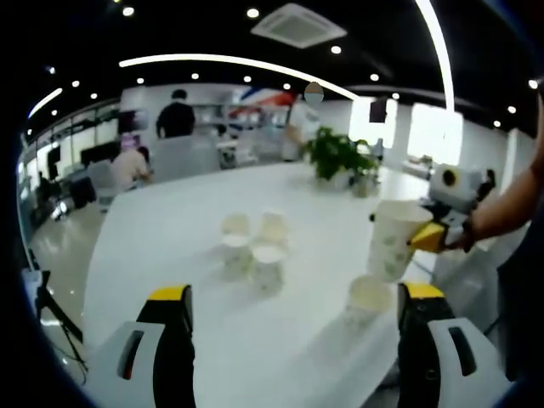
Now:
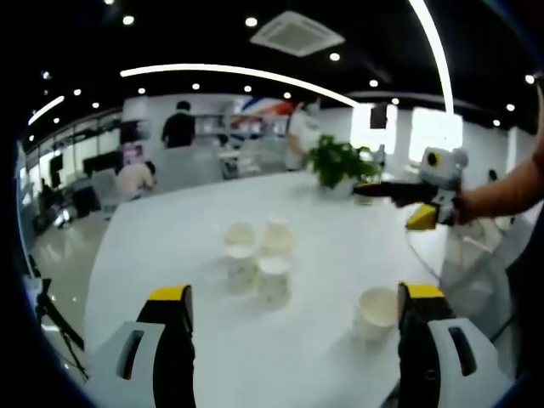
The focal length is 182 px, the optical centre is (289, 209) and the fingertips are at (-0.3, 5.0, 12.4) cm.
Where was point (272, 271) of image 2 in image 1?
[267, 260]
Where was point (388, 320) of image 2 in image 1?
[377, 305]
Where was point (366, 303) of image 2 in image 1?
[357, 289]
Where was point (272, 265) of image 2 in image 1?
[267, 254]
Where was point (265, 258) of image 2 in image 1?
[260, 247]
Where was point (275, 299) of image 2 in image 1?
[269, 287]
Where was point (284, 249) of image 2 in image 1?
[279, 239]
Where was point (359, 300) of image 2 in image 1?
[350, 287]
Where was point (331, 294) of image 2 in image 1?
[323, 282]
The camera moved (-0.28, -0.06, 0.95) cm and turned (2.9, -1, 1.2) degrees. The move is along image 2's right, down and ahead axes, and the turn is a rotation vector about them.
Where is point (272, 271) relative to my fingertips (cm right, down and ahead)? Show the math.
Match in image 1: (267, 260)
Lens distortion: small
Corrected for the turn = (267, 260) rotated by (-2.9, 1, -1.2) degrees = (271, 270)
Parallax in x = 271 - 272 = -1 px, too small to triangulate
Estimated depth: about 27.4 cm
Right of the camera: about -2.7 cm
Down from the camera: about 9.9 cm
From the fingertips = (right, down, depth) - fingertips = (-2.7, 9.9, 27.4) - (-0.3, 5.0, 12.4) = (-2.4, 4.9, 15.0) cm
Between the fingers? no
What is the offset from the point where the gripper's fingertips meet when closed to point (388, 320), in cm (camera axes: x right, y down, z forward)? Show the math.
Match in image 1: (377, 305)
Lens distortion: too large to triangulate
Estimated depth: about 18.1 cm
Right of the camera: about 13.1 cm
Down from the camera: about 14.7 cm
From the fingertips = (right, down, depth) - fingertips = (13.1, 14.7, 18.1) - (-0.3, 5.0, 12.4) = (13.4, 9.7, 5.7) cm
Between the fingers? no
